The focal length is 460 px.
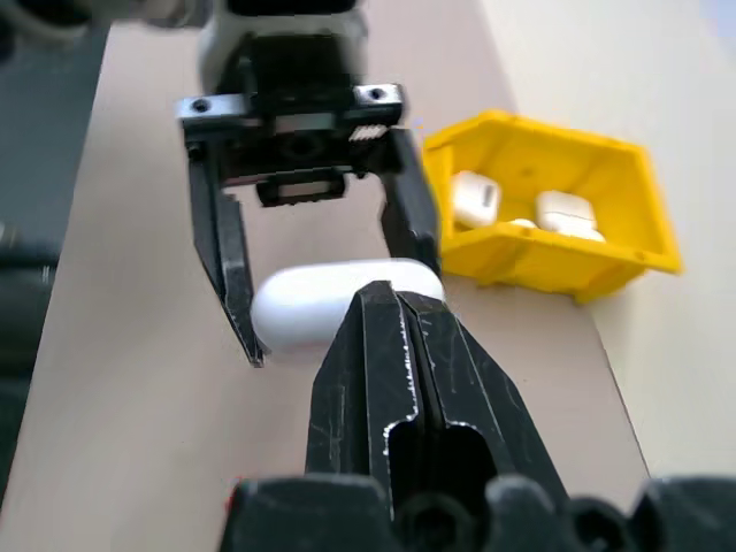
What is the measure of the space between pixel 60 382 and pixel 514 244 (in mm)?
298

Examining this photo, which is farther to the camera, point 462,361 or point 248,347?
point 248,347

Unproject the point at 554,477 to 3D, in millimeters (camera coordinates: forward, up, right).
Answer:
(57, -26, 25)

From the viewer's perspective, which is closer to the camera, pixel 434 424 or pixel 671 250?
pixel 434 424

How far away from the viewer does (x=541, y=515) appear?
1.91 inches

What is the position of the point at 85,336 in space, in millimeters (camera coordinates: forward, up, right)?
(278, -37, -170)

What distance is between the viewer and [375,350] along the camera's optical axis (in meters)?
0.068

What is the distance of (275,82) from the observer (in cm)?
15.6

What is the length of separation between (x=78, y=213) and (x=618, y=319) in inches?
16.68

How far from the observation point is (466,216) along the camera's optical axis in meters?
0.354

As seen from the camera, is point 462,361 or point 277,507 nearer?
point 277,507

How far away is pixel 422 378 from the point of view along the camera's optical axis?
66mm

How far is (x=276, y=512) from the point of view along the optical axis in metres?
0.045

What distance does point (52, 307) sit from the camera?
282 millimetres

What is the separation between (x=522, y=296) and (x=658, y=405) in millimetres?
131

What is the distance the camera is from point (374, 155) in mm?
180

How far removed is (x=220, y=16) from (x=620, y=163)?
13.70 inches

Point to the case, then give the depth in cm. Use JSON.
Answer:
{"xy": [309, 300], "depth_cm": 11.2}
